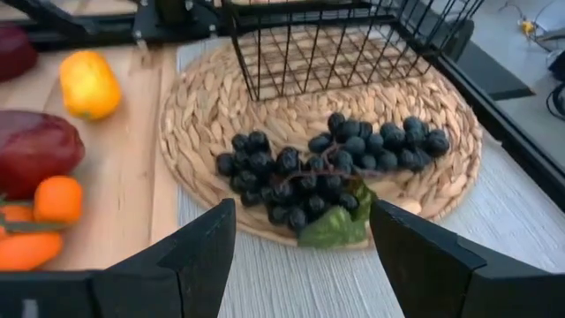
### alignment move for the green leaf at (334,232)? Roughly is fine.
right 29 millimeters / down 70 millimeters

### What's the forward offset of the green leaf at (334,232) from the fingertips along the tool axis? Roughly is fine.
around 87 millimeters

